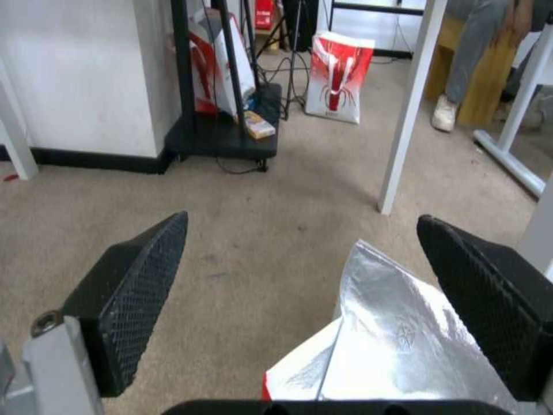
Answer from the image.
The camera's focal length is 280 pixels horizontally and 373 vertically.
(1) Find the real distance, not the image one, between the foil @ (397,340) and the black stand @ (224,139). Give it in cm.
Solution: approx 88.7 centimetres
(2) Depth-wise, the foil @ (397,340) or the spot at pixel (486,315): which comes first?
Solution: The spot at pixel (486,315), I think.
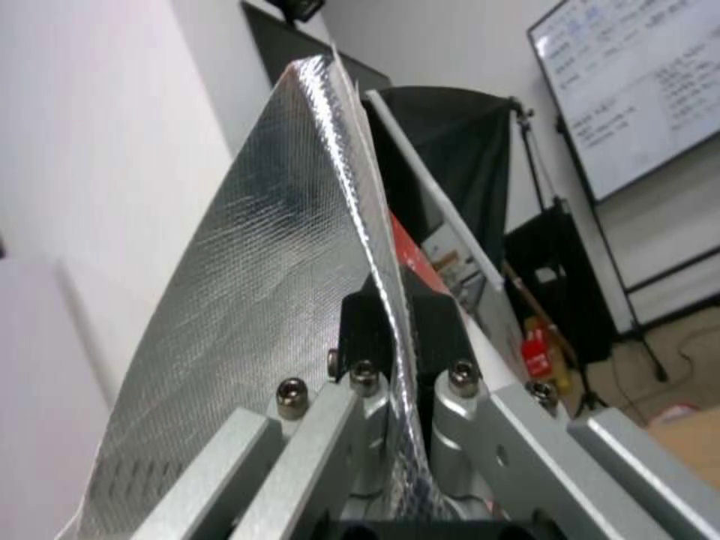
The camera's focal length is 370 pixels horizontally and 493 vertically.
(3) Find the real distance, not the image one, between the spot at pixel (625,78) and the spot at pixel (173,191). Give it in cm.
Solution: approx 232.5 centimetres
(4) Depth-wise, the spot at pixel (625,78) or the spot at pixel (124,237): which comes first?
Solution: The spot at pixel (124,237), I think.
